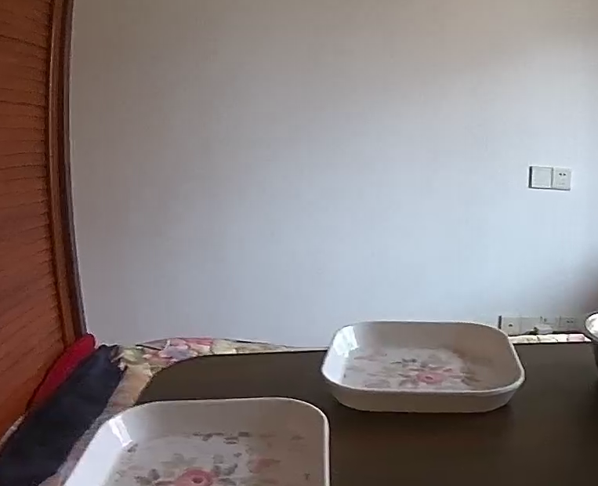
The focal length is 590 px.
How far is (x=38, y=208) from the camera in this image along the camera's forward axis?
3.649 ft

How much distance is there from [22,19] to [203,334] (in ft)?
4.881

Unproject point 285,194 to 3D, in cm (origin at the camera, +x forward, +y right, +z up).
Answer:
(213.2, -5.2, 17.6)

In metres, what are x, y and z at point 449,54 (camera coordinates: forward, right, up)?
(2.004, 0.507, 0.702)

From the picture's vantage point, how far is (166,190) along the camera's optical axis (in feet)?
7.121

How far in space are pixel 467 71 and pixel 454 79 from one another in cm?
5.5

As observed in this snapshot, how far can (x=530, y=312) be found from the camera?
209.4 cm

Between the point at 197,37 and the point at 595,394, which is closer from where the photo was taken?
the point at 595,394

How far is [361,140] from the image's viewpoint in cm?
208.1

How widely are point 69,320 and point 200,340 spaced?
1.241 ft

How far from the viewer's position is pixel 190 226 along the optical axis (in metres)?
2.183

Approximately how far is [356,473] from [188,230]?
194.9 cm

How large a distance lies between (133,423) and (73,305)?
0.974m

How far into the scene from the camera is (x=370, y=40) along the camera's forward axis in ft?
6.660

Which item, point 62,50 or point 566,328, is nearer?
point 62,50

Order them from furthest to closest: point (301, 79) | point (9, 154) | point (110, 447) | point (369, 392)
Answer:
point (301, 79)
point (9, 154)
point (369, 392)
point (110, 447)

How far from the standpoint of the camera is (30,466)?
0.777 metres

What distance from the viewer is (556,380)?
0.393 metres

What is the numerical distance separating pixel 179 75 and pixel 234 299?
0.876 meters

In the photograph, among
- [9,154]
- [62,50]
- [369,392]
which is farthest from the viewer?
[62,50]

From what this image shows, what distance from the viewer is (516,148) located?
2021mm

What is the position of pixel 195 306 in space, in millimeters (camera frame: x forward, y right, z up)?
(2222, -401, -232)

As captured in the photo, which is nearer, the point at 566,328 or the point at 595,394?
the point at 595,394
